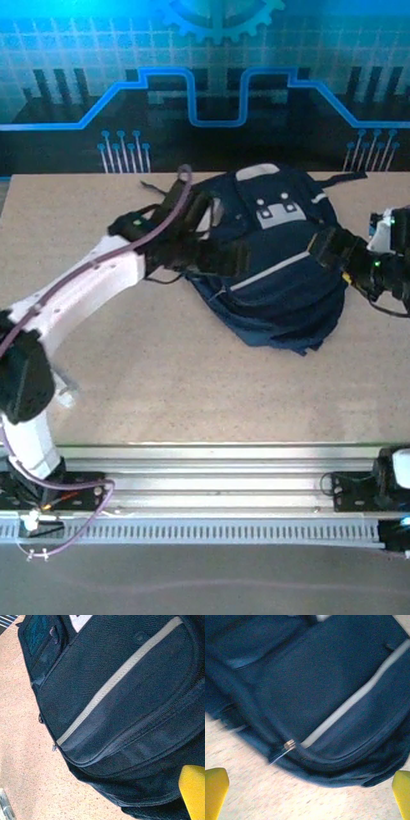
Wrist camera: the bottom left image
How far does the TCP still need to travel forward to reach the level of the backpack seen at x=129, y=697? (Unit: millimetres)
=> 128 mm
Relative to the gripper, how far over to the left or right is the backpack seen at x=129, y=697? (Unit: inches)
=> right: 2.1 in
